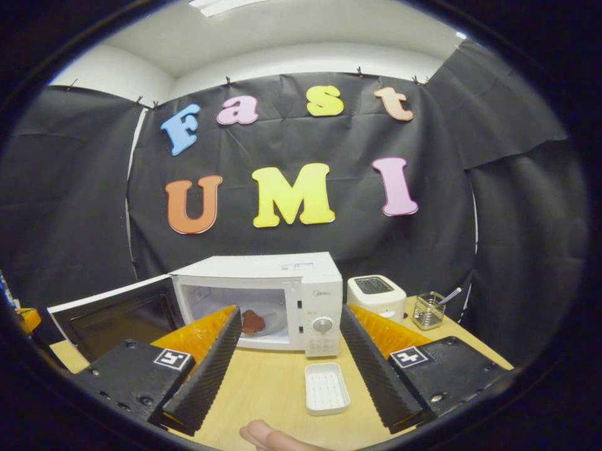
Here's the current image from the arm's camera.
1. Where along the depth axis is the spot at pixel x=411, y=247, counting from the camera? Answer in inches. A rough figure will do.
32 inches.
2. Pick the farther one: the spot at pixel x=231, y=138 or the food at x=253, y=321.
The spot at pixel x=231, y=138.
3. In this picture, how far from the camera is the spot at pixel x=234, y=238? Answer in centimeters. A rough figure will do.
88 centimeters.
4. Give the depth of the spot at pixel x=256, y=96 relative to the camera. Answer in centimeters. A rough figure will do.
91 centimeters.
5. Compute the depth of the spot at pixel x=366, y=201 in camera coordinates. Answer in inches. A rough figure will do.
34 inches.
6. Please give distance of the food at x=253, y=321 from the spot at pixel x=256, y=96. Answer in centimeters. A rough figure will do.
124 centimeters.
